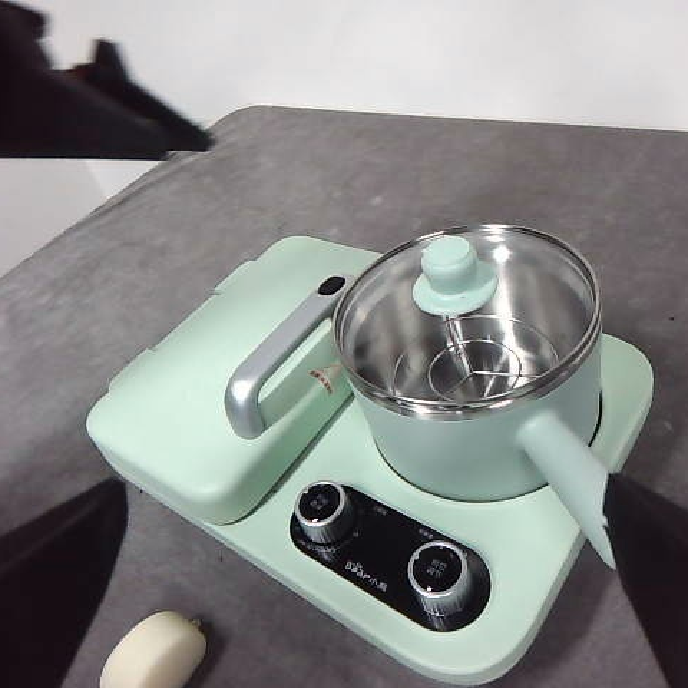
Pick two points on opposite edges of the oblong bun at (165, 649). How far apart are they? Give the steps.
True size ≈ 5.6 cm
Edge pixels: (113, 649), (205, 649)
Size in pixels = 205 − 113 = 92 px
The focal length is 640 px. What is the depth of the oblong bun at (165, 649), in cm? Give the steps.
Distance = focal length × true size / size in pixels = 640 × 5.6 / 92 = 39.0 cm
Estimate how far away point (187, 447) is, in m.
0.438
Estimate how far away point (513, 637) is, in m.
0.330
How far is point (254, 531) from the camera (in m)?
0.416
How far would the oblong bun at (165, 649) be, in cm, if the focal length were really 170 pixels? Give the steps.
Distance = focal length × true size / size in pixels = 170 × 5.6 / 92 = 10.3 cm
